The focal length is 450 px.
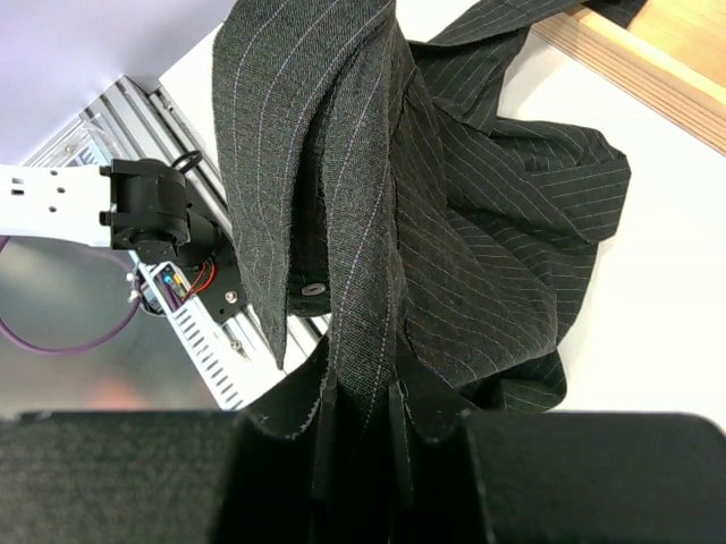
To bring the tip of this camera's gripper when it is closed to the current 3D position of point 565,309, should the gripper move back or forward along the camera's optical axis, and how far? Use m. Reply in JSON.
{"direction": "forward", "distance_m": 0.254}

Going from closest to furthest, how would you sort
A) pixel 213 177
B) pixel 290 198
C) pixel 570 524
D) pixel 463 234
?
pixel 570 524
pixel 290 198
pixel 463 234
pixel 213 177

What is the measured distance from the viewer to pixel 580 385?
0.40 m

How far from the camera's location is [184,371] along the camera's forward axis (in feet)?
1.66

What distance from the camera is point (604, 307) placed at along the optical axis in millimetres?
414

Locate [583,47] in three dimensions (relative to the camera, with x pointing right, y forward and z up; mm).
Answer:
(224, 455, 238)

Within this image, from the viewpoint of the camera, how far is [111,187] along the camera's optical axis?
394 millimetres

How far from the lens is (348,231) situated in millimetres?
100

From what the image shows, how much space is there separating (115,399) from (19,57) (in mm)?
438

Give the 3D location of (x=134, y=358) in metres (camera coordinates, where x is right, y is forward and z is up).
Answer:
(-0.278, 0.525, -0.098)

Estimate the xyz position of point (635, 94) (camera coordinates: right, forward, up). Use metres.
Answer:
(0.273, 0.447, 0.186)

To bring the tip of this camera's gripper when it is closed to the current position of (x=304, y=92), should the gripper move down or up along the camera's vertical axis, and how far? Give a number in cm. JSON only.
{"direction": "up", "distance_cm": 6.1}

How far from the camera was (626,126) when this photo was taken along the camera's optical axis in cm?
44.8

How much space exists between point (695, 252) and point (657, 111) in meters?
0.15

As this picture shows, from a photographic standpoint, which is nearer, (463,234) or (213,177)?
(463,234)

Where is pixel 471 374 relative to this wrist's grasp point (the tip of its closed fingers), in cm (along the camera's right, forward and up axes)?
(6.1, 10.6, -3.7)

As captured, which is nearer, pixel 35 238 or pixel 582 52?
pixel 582 52

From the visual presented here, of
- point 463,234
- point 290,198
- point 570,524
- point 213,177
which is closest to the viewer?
point 570,524

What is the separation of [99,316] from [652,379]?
613 mm

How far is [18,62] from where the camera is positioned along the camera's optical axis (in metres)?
0.55

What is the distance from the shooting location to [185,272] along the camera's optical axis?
52.8 cm

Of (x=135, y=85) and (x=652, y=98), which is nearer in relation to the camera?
(x=652, y=98)

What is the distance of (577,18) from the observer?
0.44 meters

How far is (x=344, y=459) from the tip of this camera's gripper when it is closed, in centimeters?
5.4

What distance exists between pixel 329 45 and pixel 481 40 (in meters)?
0.42

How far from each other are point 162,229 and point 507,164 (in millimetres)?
335
